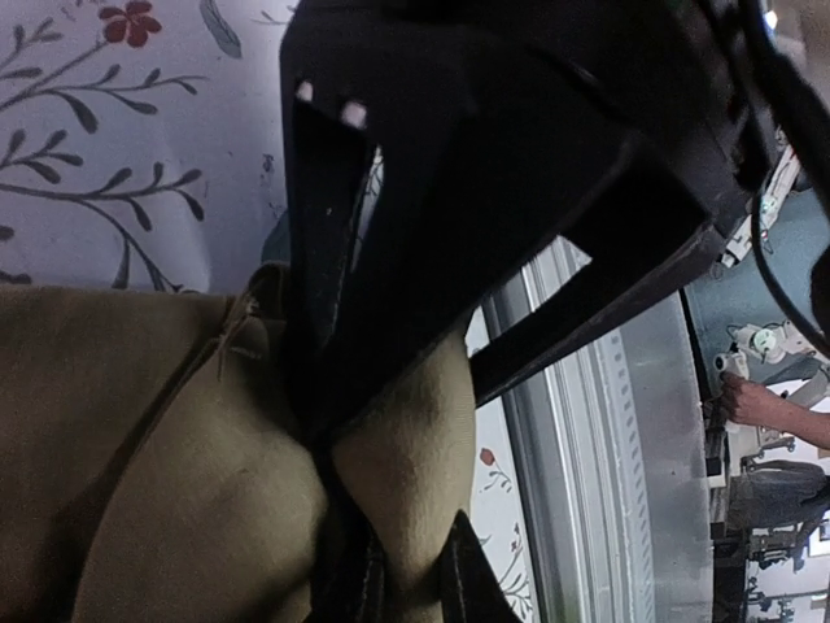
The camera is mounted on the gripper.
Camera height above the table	87 millimetres
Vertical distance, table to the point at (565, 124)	77 millimetres
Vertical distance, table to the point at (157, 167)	0 millimetres
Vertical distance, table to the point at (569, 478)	0 millimetres
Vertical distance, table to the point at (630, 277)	69 millimetres
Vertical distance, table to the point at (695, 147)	88 millimetres
